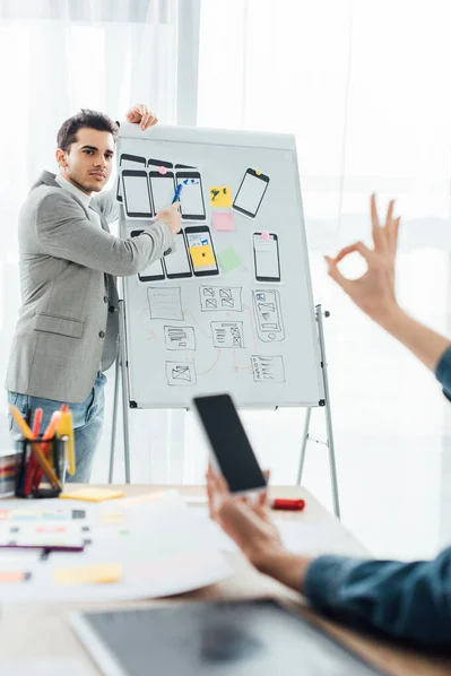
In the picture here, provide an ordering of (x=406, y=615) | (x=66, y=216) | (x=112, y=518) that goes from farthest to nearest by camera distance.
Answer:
(x=66, y=216)
(x=112, y=518)
(x=406, y=615)

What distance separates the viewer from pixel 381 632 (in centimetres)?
88

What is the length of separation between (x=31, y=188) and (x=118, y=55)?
0.63 m

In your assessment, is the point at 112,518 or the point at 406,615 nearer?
the point at 406,615

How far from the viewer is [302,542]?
123 centimetres

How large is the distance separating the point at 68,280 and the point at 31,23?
107cm

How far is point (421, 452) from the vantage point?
3.31 meters

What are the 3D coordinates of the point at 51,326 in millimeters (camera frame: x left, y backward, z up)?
(581, -2596, 40)

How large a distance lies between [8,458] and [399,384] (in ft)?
7.07

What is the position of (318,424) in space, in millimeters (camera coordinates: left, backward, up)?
(-382, -3207, -357)

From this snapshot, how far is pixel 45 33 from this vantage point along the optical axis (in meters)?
2.94

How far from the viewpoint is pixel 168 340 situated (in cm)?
256

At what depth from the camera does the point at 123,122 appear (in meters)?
2.65

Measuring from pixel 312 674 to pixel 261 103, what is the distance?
2626mm

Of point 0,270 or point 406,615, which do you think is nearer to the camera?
point 406,615

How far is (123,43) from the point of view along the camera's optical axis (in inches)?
117

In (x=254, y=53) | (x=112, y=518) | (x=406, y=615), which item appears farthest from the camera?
(x=254, y=53)

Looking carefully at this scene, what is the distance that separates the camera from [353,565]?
2.99ft

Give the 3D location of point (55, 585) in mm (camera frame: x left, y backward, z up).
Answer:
(218, -998, -317)

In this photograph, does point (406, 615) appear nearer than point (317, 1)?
Yes

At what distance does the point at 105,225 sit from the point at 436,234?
138 centimetres

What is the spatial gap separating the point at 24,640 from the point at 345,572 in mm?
370

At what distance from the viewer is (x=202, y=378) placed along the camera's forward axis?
8.39 ft
